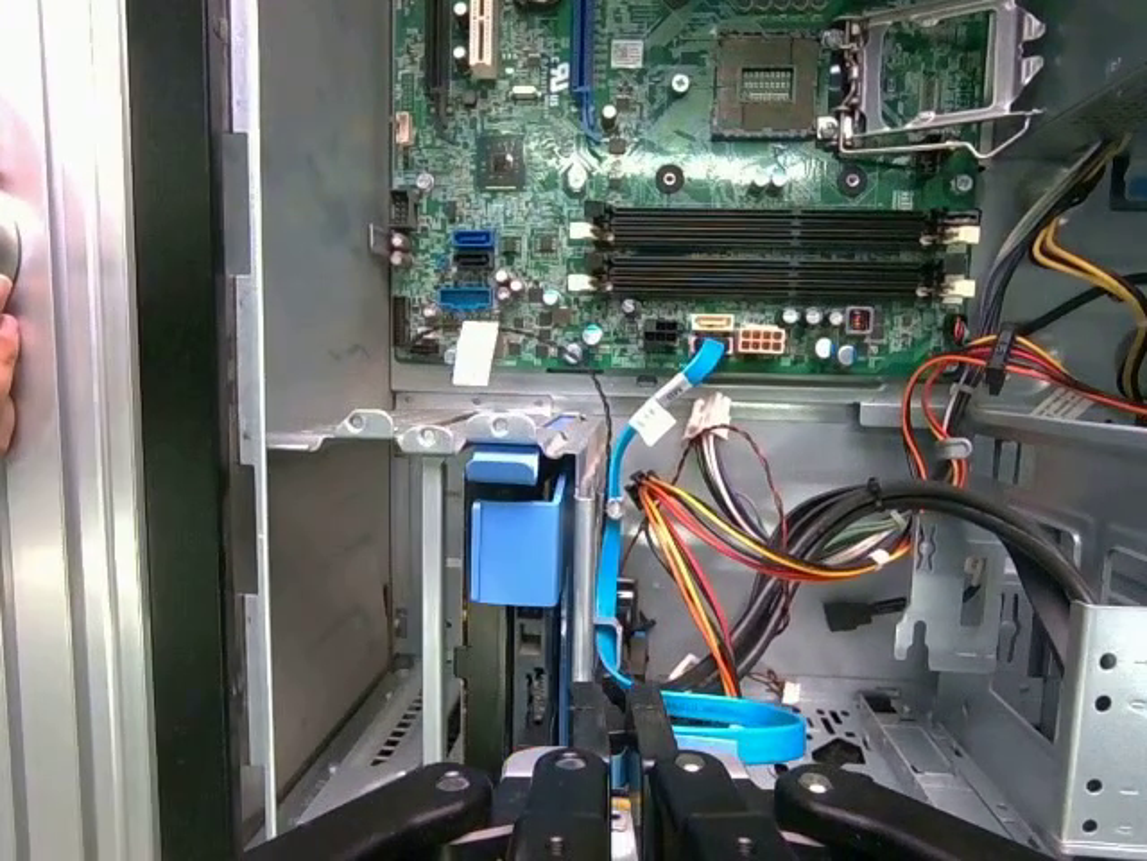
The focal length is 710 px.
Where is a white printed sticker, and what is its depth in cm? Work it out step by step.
Location: (475, 348)
Edge pixels: (471, 387), (479, 321)
Span in pixels = √((479 - 471)² + (387 - 321)²) = 66 px
Actual span ≈ 2.5 cm
Depth = focal length · actual span / span in pixels = 710 · 2.5 / 66 = 26.9 cm
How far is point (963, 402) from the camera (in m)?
0.279
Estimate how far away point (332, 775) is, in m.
0.226
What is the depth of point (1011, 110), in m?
0.260
